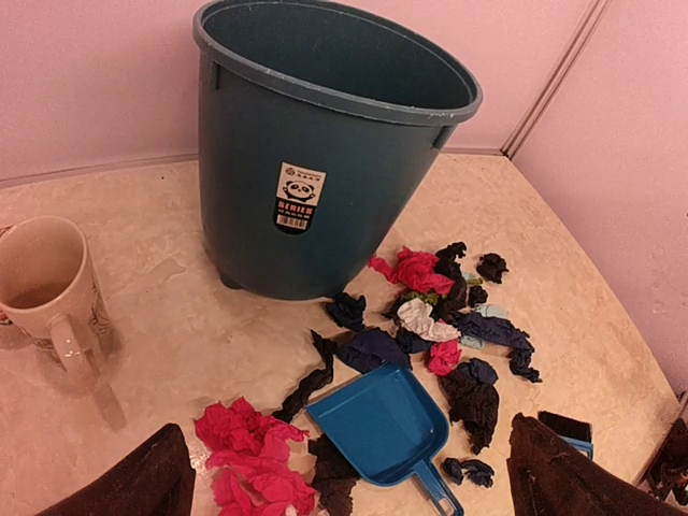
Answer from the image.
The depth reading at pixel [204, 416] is 308 millimetres.
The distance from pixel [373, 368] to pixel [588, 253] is 662 millimetres.
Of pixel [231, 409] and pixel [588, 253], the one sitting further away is pixel [588, 253].
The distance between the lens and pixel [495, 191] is 727 millimetres.
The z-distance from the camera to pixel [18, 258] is 232 millimetres.
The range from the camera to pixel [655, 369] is 552 millimetres.
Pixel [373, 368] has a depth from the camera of 400 millimetres.
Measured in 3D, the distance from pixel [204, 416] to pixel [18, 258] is 215 millimetres.
